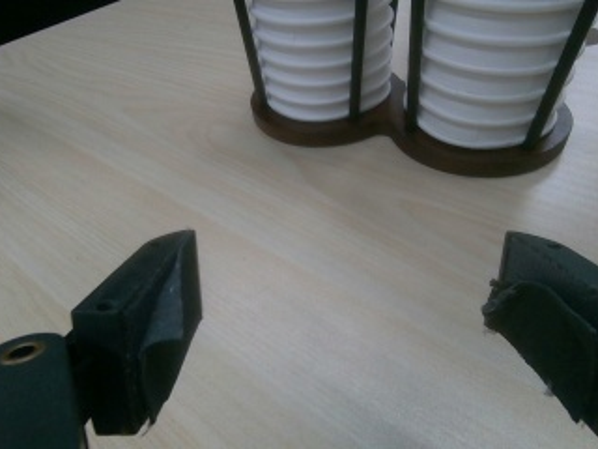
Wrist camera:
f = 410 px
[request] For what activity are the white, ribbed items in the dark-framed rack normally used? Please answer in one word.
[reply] Drinking
[request] distance from the holder at (475, 156) to the spot at (561, 264)? Tell me briefly.
[reply] About 15.6 centimetres, straight-line.
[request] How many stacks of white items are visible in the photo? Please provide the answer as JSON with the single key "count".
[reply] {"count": 2}
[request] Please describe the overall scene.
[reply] The photo shows a pale, wood-grain surface viewed from just behind the two dark jaws of a gripper, which appear at the lower left and lower right. Beyond the jaws, white ribbed items are stacked within a dark rack that has upright bars and a brown base. The surface between the jaws is empty.
